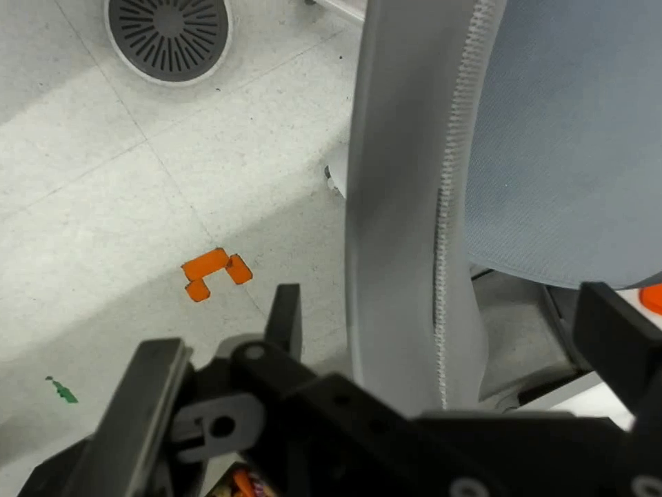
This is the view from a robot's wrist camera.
farther one between pixel (x=343, y=342) and pixel (x=238, y=59): pixel (x=343, y=342)
